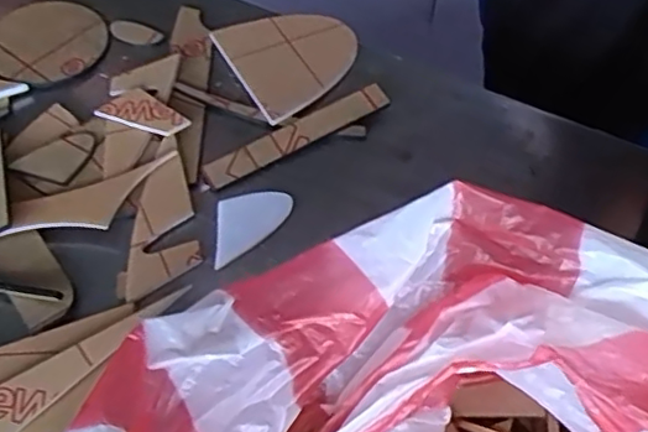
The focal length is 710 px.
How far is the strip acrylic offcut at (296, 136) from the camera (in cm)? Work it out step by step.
Edge pixels: (203, 180), (383, 92)
True span ≈ 10.8 cm
Apparent span = √((383 - 203)² + (180 - 92)²) = 200 px
Distance from the camera = focal length × true span / apparent span = 710 × 10.8 / 200 = 38.3 cm
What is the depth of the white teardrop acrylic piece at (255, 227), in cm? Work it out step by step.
Edge pixels: (214, 253), (293, 201)
True span ≈ 4.8 cm
Apparent span = √((293 - 214)² + (253 - 201)²) = 95 px
Distance from the camera = focal length × true span / apparent span = 710 × 4.8 / 95 = 35.9 cm
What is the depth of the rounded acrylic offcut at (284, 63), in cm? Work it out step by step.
Edge pixels: (247, 93), (347, 25)
True span ≈ 7.0 cm
Apparent span = √((347 - 247)² + (93 - 25)²) = 121 px
Distance from the camera = focal length × true span / apparent span = 710 × 7.0 / 121 = 41.1 cm
